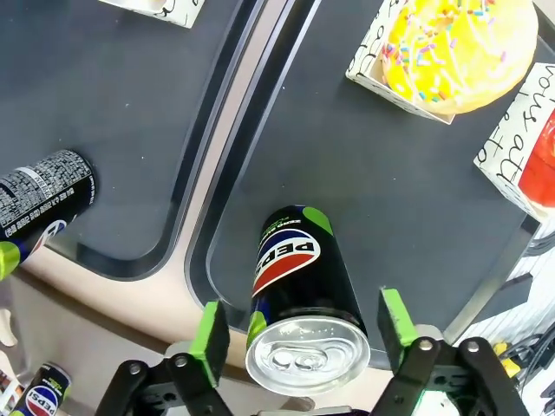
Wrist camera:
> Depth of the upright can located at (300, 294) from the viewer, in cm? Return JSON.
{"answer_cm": 13.7}
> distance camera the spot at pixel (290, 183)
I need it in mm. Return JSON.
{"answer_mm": 211}
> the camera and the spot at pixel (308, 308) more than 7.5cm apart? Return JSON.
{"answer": true}
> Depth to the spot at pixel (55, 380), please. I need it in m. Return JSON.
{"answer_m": 0.267}
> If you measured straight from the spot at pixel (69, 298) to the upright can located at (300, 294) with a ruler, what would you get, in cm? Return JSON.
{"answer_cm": 22.8}
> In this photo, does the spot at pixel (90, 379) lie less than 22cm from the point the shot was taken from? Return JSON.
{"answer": false}
